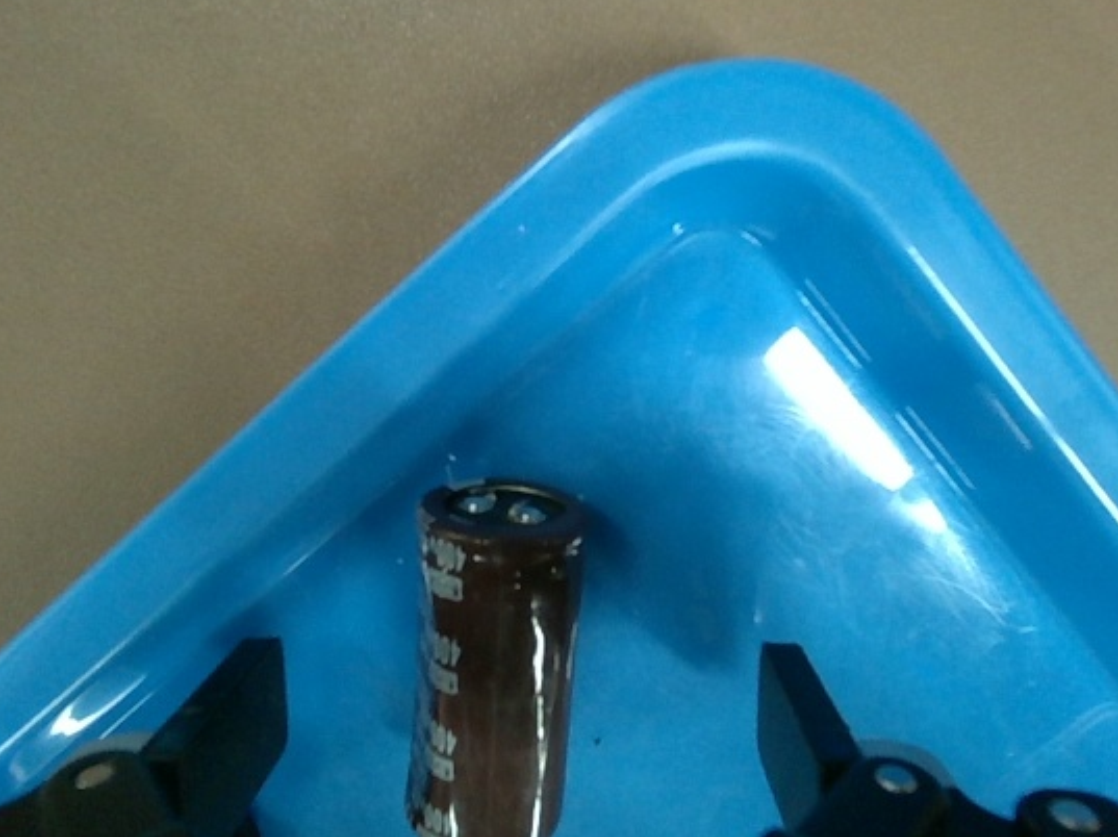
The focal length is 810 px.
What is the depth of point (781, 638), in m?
0.160
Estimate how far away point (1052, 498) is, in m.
0.134
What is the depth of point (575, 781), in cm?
16.7
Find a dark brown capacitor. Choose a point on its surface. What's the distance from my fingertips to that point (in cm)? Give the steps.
Where the fingertips would meet: pixel (522, 686), depth ≈ 16.4 cm
Dark brown capacitor: pixel (496, 675), depth ≈ 13.0 cm
Forward = object depth - fingertip depth = 13.0 - 16.4 = -3.4 cm
Right of the fingertips ≈ -0.2 cm
Down from the fingertips ≈ -1.5 cm
Straight-line distance = √(forward² + right² + down²) = √((-3.4)² + (-0.2)² + (-1.5)²) = 3.7 cm
